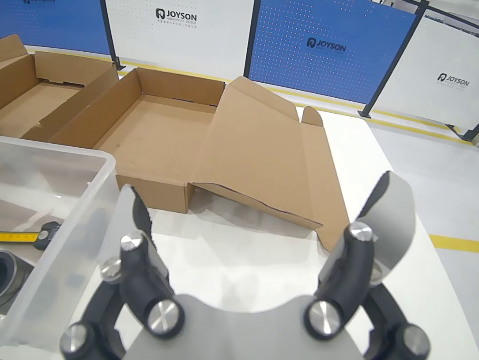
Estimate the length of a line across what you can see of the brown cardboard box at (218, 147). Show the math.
Physical size ≈ 48.1 cm
Opposite edges: (79, 114), (336, 175)
Size in pixels = √((336 - 79)² + (175 - 114)²) = 264 px
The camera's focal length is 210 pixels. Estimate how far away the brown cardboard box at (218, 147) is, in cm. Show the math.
Depth = focal length × physical size / size in pixels = 210 × 48.1 / 264 = 38.3 cm
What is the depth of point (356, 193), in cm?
40.2
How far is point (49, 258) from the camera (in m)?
0.16
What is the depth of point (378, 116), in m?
2.45
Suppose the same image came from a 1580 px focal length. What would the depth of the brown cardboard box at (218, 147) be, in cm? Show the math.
Depth = focal length × physical size / size in pixels = 1580 × 48.1 / 264 = 287.9 cm
